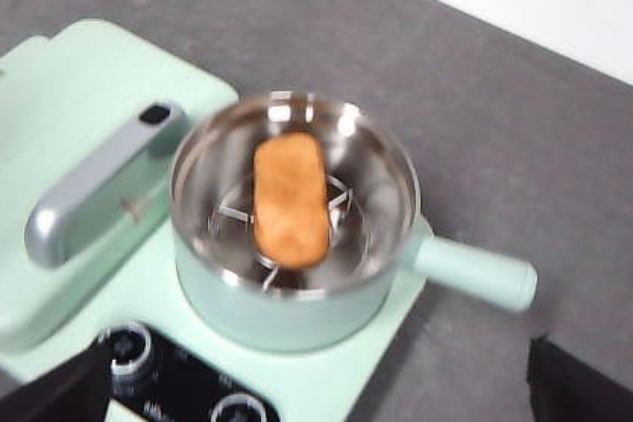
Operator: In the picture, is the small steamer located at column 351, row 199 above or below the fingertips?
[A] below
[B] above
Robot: [B]
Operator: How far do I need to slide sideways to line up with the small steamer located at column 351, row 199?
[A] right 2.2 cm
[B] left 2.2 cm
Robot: [A]
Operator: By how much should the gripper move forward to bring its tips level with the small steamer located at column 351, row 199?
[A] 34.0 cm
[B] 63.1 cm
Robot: [A]
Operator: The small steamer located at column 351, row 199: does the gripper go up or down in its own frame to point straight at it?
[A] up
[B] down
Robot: [B]
